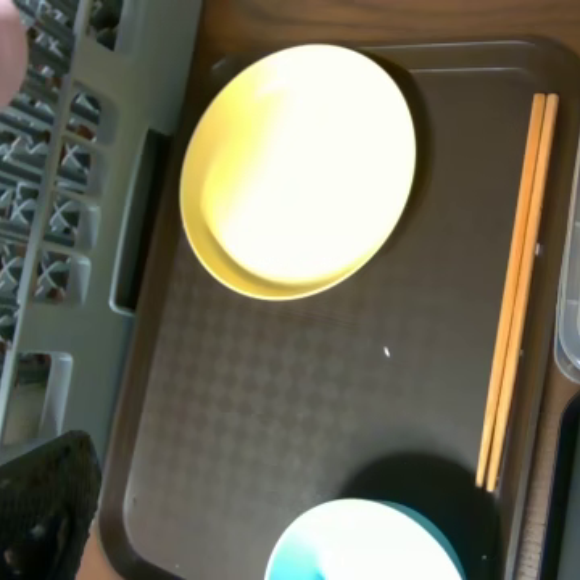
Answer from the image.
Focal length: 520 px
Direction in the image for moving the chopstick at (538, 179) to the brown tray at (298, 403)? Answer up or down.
down

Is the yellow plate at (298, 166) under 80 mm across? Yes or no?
no

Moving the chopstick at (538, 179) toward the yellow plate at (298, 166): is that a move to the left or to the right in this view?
left

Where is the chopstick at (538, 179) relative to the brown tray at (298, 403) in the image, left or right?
right

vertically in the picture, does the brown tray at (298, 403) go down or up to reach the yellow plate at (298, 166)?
up

